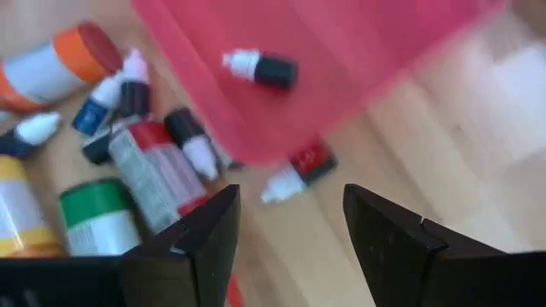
Before approaching the white cap at 37,128, the arm must first move 7 in to the left and 0 in up.
Projected onto the approach axis, the distance from the fingertips to the white cap at 37,128 comes to 3 in.
